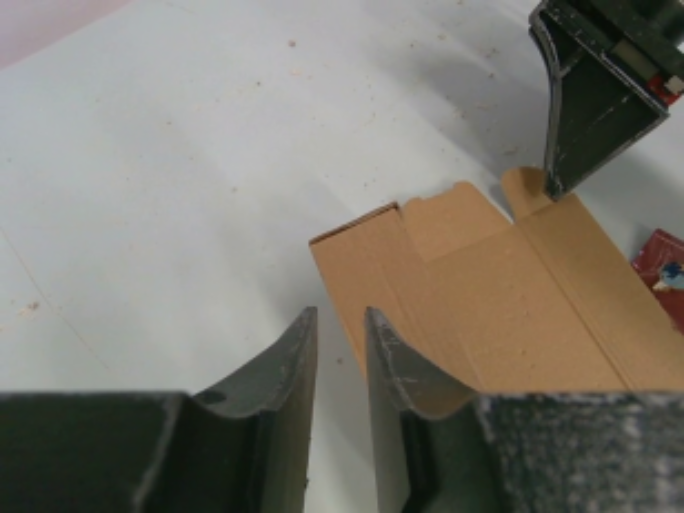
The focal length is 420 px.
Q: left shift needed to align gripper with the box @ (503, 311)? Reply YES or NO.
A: NO.
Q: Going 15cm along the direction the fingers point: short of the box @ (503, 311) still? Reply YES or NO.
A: NO.
